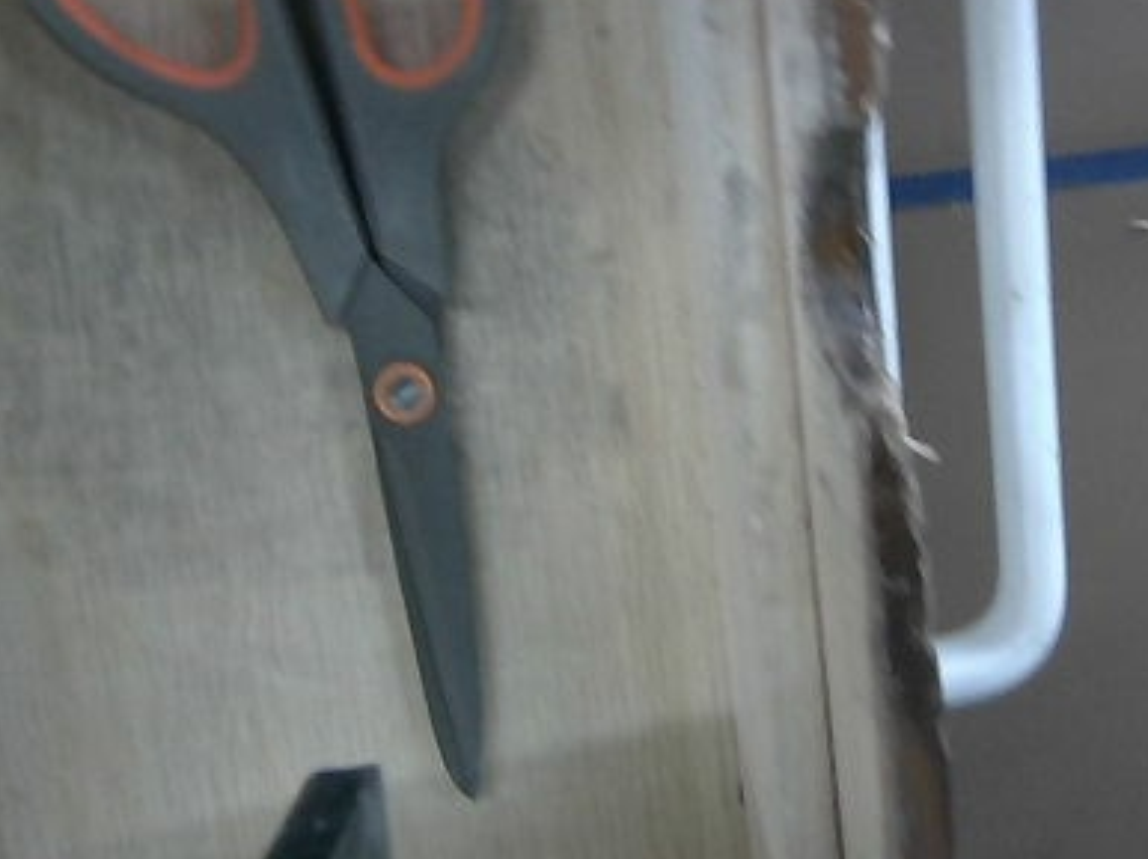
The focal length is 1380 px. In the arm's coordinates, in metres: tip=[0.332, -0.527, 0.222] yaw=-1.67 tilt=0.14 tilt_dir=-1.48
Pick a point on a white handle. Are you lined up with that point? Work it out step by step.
White handle: pixel (991, 655)
Where the gripper would land: (685, 551)
Gap right in the image ≈ 0.052 m
Gap up in the image ≈ -0.013 m
Image right, in the arm's axes = (cos(yaw), sin(yaw)) = (cos(-1.67), sin(-1.67)) = (-0.099, -0.995)
Image up, in the arm's axes = (-sin(yaw), cos(yaw)) = (0.995, -0.099)
Move = gap right * image right + gap up * image up = 0.052 * (-0.099, -0.995) + (-0.013) * (0.995, -0.099) = (-0.018, -0.050) m
Target = tip + move = (0.332, -0.527) + (-0.018, -0.050) = (0.314, -0.577) m
Length of the move = sqrt((-0.018)^2 + (-0.050)^2) = 0.053 m
Lined up (within 0.02 m)? 0.053 >= 0.02, so no
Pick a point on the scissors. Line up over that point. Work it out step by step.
Scissors: pixel (337, 126)
Where the gripper would land: (685, 551)
Gap right in the image ≈ -0.061 m
Gap up in the image ≈ 0.082 m
Image right, in the arm's axes = (cos(yaw), sin(yaw)) = (cos(-1.67), sin(-1.67)) = (-0.099, -0.995)
Image up, in the arm's axes = (-sin(yaw), cos(yaw)) = (0.995, -0.099)
Move = gap right * image right + gap up * image up = -0.061 * (-0.099, -0.995) + 0.082 * (0.995, -0.099) = (0.088, 0.053) m
Target = tip + move = (0.332, -0.527) + (0.088, 0.053) = (0.420, -0.474) m
Length of the move = sqrt(0.088^2 + 0.053^2) = 0.103 m
Lined up before moving (within 0.02 m)? 0.103 >= 0.02, so no
